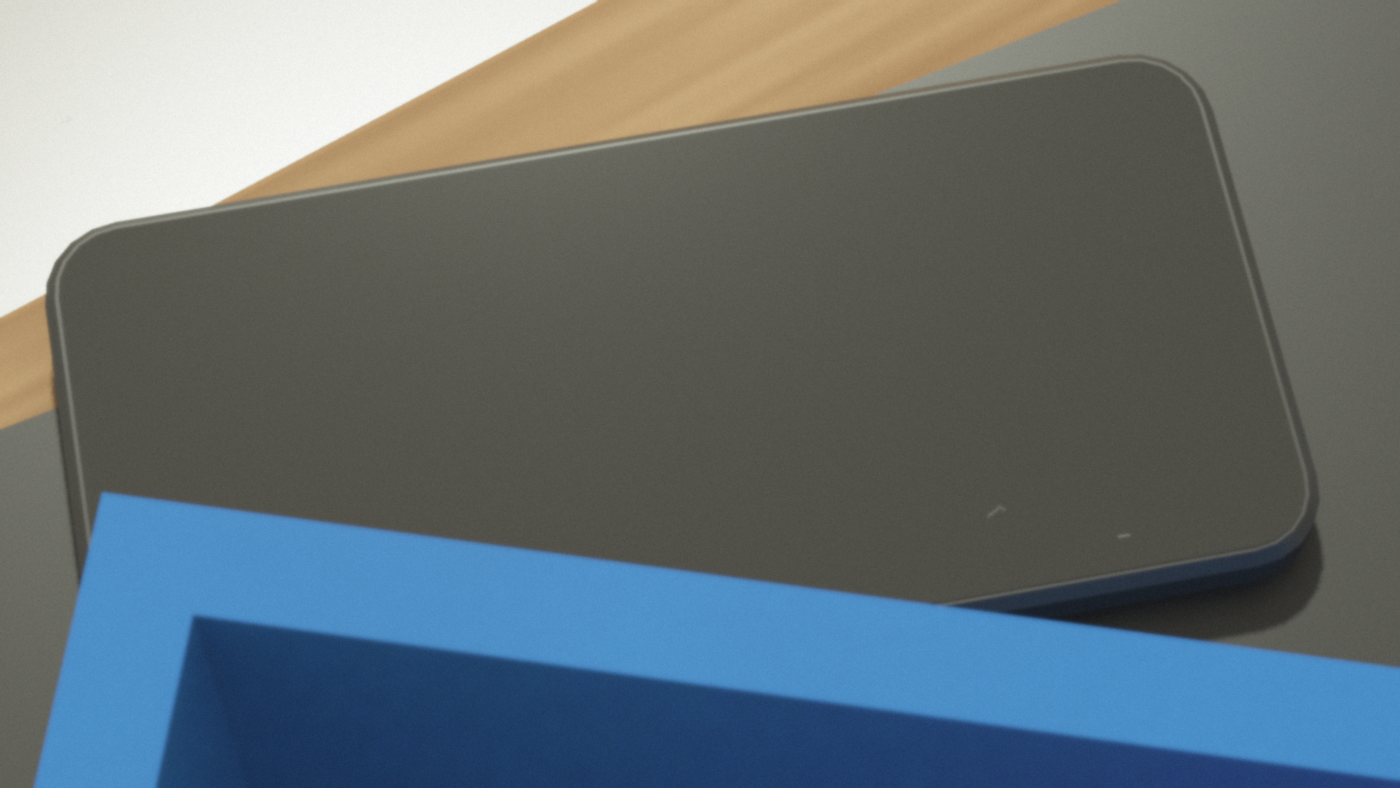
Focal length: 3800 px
point (1024, 697) or the phone seen at (735, 351) farther away	The phone seen at (735, 351)
point (581, 216) or point (105, 719) farther away	Point (581, 216)
3D dist point (105, 719) to the phone seen at (735, 351)	6.1 inches
distance from point (1024, 697) to point (491, 539)	5.5 inches
